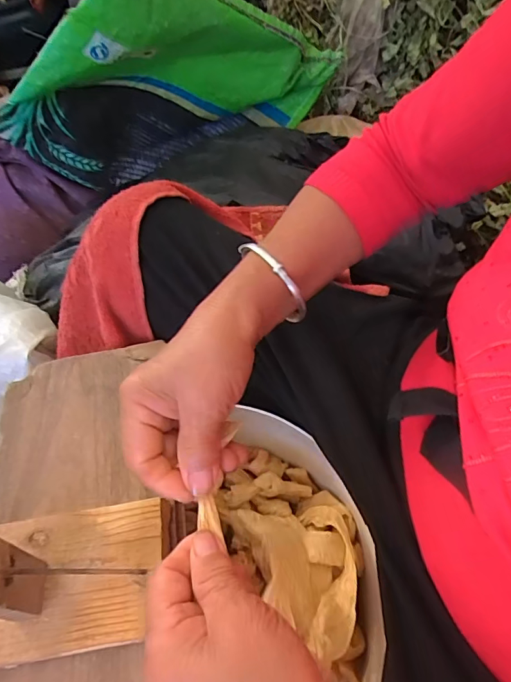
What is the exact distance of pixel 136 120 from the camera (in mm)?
745

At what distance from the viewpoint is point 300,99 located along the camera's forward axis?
0.793 metres

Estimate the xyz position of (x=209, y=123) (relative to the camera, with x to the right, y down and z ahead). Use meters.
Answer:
(-0.084, -0.397, 0.795)

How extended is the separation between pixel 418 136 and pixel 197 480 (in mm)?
268

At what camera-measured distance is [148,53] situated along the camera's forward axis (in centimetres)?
60.5

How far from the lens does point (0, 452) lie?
1.335 feet

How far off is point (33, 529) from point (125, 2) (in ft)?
1.827

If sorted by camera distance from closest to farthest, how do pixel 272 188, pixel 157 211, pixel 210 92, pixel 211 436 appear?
pixel 211 436
pixel 157 211
pixel 272 188
pixel 210 92

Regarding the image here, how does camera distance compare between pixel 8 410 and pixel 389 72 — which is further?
pixel 389 72

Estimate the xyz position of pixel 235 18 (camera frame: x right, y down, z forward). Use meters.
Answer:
(-0.027, -0.432, 0.576)

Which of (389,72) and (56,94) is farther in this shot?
(389,72)

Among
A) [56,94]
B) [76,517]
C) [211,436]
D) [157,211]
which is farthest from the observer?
[56,94]

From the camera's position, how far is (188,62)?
2.155 feet

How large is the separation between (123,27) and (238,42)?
17.3 cm

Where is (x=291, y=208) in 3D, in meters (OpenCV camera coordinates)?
(0.027, -0.100, 0.331)

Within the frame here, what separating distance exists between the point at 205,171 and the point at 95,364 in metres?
0.292

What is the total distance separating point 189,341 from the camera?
0.897ft

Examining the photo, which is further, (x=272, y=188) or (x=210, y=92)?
(x=210, y=92)

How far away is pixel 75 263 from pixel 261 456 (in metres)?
0.277

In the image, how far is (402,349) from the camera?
0.425 meters

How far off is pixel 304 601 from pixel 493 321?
0.259m

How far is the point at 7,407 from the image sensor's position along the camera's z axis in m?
0.433

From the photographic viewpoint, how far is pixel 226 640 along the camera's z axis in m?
0.208
